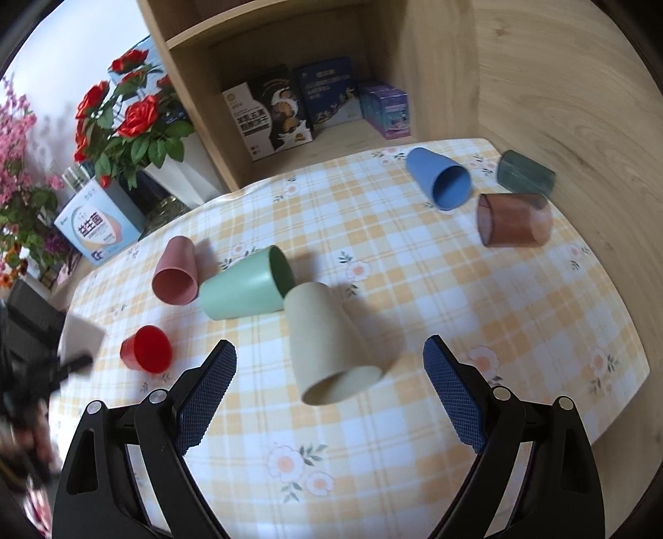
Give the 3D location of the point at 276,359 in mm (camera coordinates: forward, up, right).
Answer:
(265, -92, -56)

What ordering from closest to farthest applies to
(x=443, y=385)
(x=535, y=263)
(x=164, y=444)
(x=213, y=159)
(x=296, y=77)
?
(x=164, y=444)
(x=443, y=385)
(x=535, y=263)
(x=213, y=159)
(x=296, y=77)

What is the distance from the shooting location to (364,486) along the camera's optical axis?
0.168 m

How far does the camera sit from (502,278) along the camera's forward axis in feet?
0.831

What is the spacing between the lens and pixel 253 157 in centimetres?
62.3

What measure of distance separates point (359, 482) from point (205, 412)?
7.12 inches

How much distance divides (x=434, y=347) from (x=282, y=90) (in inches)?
25.23

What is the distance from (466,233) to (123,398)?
22.20 inches

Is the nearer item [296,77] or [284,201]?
[284,201]

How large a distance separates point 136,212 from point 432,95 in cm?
80.7

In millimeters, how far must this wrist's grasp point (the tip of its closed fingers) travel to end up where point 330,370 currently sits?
56

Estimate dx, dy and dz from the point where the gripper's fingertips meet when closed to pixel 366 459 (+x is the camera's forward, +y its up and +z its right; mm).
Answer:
(56, -129, 34)

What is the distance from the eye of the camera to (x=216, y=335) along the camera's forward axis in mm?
301

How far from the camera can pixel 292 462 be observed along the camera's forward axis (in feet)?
0.640

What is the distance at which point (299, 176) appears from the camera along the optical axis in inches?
18.17

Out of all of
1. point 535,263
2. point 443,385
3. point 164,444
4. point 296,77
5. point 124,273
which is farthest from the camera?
point 296,77

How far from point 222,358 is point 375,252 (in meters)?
0.256

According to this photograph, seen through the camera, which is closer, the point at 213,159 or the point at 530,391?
the point at 530,391

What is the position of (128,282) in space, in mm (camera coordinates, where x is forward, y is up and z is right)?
(434, -14, -433)

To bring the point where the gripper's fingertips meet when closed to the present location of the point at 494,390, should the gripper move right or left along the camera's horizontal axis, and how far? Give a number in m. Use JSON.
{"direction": "right", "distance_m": 0.055}

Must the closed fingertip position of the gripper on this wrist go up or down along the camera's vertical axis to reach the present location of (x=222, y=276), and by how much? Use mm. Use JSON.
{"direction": "up", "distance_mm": 35}

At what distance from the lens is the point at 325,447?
19.9 centimetres

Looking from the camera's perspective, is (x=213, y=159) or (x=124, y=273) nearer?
(x=213, y=159)

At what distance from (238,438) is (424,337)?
0.727 ft

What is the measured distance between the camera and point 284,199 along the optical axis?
43.9cm

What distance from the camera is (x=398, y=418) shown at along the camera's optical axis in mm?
201

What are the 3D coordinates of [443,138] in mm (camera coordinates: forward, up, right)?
(448, 292, 247)
